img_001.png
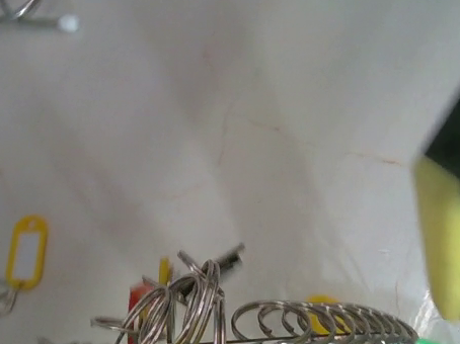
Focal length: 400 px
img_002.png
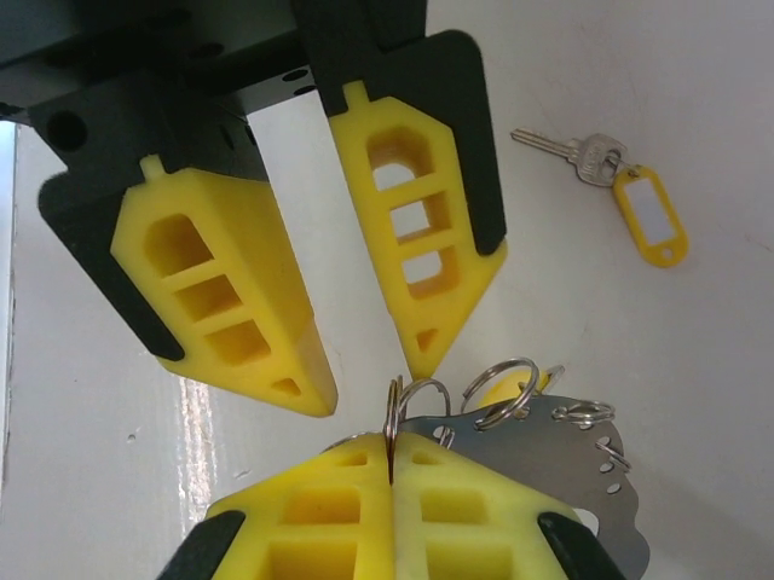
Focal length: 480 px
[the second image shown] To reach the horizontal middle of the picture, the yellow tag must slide left.
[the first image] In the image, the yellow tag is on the left.
